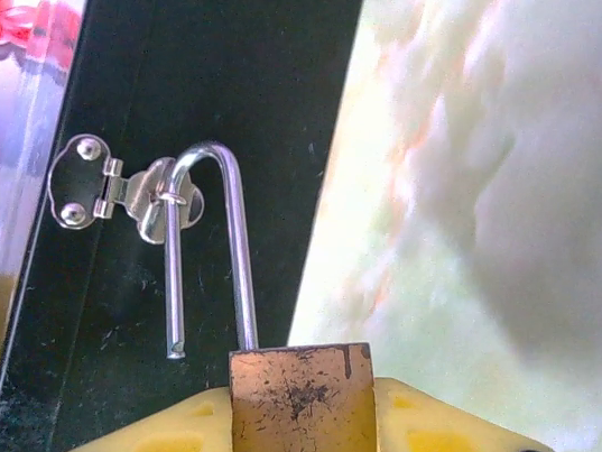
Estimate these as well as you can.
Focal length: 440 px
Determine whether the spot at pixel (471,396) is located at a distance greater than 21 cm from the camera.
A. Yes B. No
B
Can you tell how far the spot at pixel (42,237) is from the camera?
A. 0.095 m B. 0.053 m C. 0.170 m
A
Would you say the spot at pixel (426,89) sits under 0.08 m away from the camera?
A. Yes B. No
B
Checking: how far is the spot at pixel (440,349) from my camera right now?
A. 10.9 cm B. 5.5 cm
A
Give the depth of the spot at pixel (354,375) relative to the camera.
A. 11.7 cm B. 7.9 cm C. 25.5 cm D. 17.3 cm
B
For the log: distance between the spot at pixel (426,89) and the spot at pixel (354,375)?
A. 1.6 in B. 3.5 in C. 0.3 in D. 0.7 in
B
